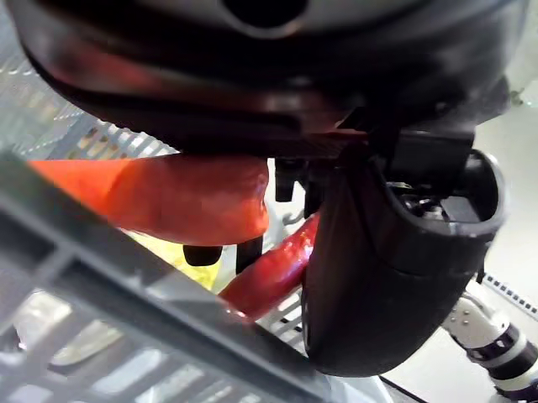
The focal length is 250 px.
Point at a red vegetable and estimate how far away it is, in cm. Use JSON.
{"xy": [270, 273], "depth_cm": 11.6}
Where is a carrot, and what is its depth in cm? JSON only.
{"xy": [185, 196], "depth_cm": 8.6}
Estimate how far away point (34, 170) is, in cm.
6.4
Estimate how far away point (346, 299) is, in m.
0.060
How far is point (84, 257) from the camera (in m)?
0.061
